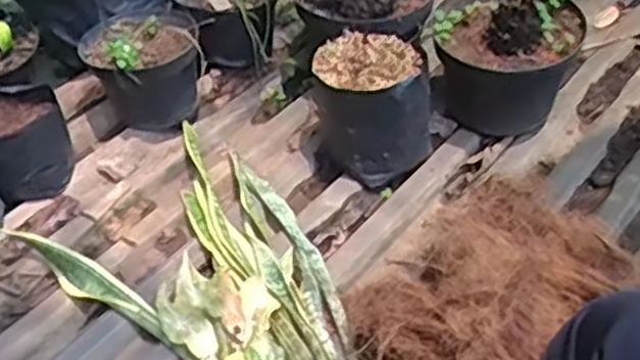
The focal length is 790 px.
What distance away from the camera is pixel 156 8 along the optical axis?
1.257 m

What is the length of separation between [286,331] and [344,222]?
8.73 inches

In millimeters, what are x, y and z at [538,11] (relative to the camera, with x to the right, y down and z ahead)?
(308, -236, 1114)

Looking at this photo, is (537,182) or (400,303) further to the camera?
(537,182)

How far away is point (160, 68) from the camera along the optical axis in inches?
45.54

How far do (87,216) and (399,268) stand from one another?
0.424m

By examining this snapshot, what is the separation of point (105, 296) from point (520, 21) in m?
0.654

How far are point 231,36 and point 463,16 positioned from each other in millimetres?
344

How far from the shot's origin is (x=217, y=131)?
48.39 inches

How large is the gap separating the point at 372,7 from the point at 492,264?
21.72 inches

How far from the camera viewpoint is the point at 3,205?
3.426ft

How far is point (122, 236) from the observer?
1.064 meters

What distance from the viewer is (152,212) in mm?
1100

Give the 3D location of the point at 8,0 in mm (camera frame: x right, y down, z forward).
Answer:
(-509, -292, 1340)

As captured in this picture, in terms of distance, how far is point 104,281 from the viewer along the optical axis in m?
0.964

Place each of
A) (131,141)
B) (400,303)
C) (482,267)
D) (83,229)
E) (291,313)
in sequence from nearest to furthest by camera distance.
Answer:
1. (482,267)
2. (400,303)
3. (291,313)
4. (83,229)
5. (131,141)

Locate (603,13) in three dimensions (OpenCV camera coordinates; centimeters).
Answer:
(52.3, -30.5, 145.2)

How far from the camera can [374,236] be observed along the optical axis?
102.1 centimetres

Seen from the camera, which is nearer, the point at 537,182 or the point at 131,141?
the point at 537,182

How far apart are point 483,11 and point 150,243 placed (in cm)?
57.0

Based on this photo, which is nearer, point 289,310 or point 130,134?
point 289,310

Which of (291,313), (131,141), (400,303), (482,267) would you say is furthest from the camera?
(131,141)

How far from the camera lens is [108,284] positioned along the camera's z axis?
0.962m
